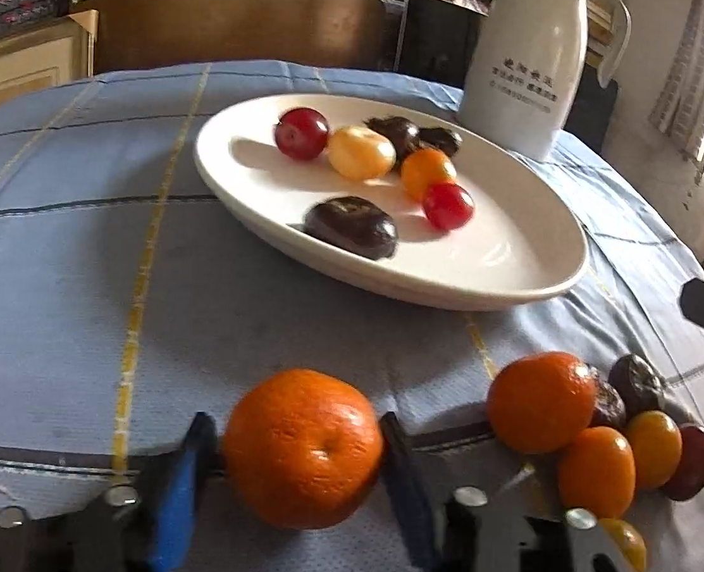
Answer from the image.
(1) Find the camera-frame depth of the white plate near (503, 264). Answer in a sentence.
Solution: From where the picture was taken, the white plate near (503, 264) is about 22.6 centimetres away.
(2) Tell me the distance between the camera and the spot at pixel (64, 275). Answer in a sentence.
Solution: Seen from the camera, the spot at pixel (64, 275) lies at a depth of 15.6 centimetres.
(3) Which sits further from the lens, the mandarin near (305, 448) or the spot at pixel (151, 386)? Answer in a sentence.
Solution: In terms of distance to the camera, between the spot at pixel (151, 386) and the mandarin near (305, 448) the larger belongs to the spot at pixel (151, 386).
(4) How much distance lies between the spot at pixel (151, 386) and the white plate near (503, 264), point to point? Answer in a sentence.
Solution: A straight line from the spot at pixel (151, 386) to the white plate near (503, 264) would be 20.1 centimetres long.
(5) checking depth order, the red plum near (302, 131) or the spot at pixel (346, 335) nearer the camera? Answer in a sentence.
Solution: Weighing the red plum near (302, 131) against the spot at pixel (346, 335) for camera distance, the nearer is the spot at pixel (346, 335).
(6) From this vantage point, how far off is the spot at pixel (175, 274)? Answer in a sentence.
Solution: Judging by eye, the spot at pixel (175, 274) is 17.3 centimetres from the camera.
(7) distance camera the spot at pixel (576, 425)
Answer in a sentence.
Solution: Relative to the camera, the spot at pixel (576, 425) sits at a depth of 11.8 centimetres.
